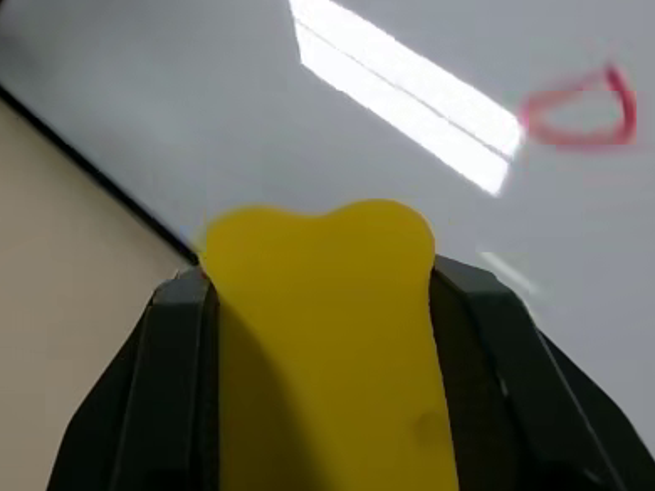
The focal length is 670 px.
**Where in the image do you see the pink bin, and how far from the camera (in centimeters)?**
I don't see a pink bin.

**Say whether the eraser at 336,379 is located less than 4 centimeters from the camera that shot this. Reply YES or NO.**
NO

